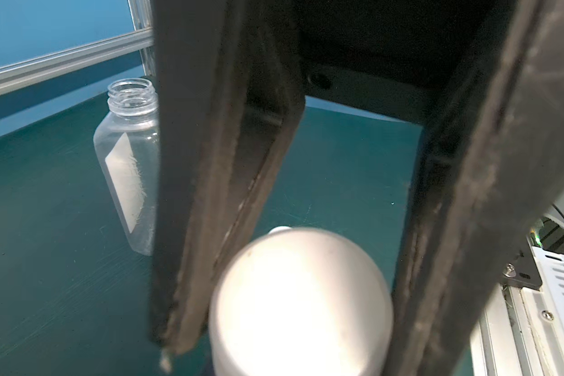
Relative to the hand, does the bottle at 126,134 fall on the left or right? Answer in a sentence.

I'd say left.

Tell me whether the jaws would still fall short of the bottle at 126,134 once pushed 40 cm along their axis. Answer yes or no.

No.

